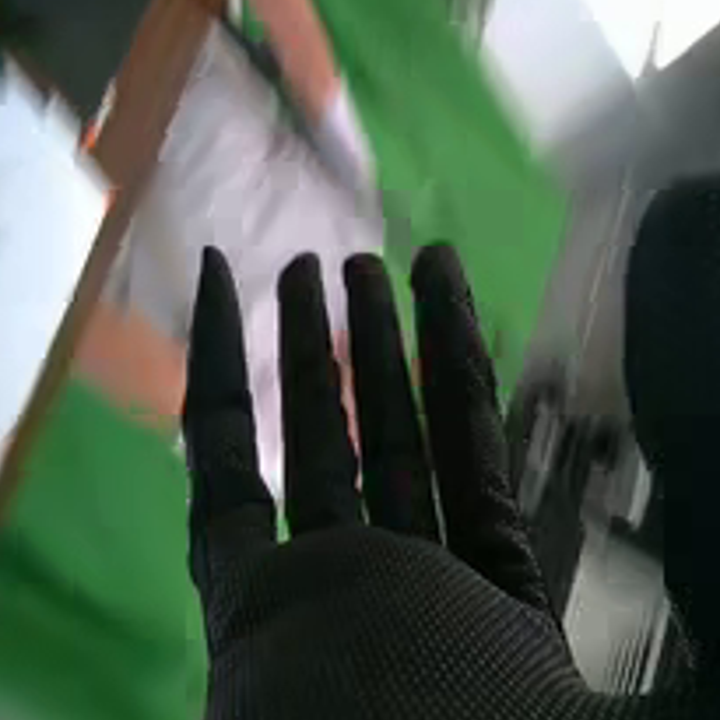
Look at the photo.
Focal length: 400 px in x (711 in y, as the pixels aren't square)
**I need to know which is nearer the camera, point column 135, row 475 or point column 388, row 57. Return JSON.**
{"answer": "point column 135, row 475"}

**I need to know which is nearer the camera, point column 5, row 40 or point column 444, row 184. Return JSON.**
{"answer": "point column 5, row 40"}

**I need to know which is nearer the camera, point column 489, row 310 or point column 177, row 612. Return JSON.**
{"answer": "point column 177, row 612"}

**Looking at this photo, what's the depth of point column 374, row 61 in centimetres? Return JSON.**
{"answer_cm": 135}

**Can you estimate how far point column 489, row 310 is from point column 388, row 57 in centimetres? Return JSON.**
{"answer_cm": 67}

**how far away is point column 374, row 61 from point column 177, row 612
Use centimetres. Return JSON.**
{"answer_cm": 115}

